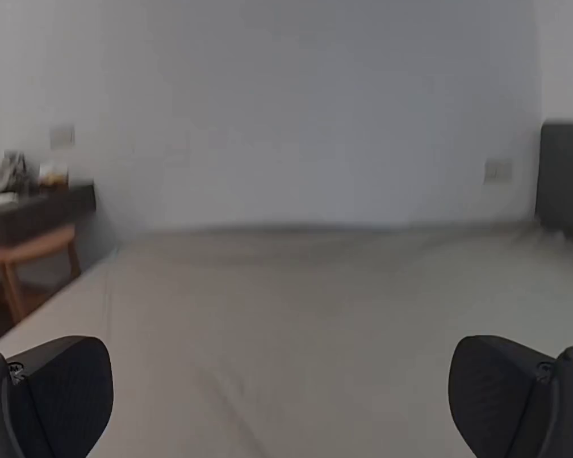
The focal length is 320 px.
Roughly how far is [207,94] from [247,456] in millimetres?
1312

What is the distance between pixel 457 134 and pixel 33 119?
2.175 metres

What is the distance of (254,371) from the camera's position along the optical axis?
626mm

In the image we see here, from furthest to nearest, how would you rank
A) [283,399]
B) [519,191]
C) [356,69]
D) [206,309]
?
[519,191]
[356,69]
[206,309]
[283,399]

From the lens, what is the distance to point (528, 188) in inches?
54.09

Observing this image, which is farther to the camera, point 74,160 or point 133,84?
point 74,160

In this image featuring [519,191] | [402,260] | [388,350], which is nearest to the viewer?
[388,350]

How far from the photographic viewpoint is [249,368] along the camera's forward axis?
2.084ft

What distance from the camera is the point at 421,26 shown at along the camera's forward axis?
1.165m

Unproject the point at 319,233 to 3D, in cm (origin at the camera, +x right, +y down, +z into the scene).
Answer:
(14.5, 2.1, 141.6)

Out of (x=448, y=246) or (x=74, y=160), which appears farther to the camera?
(x=74, y=160)

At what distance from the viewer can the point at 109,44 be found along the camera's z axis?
1215 millimetres

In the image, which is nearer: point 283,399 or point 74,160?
point 283,399

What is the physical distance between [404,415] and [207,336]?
0.465 m

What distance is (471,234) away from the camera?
1292 mm

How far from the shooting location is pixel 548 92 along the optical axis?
116.6 cm

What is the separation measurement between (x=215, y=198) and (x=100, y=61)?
35.29 inches

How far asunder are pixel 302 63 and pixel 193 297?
102.0 centimetres

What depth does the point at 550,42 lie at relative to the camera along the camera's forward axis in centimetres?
105.0

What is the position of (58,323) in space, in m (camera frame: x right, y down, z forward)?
(-0.617, 0.279, 0.723)

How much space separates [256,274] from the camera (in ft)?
3.478

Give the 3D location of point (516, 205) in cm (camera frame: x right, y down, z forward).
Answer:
(119.4, -8.4, 140.5)

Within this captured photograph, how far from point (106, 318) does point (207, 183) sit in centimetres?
80.3
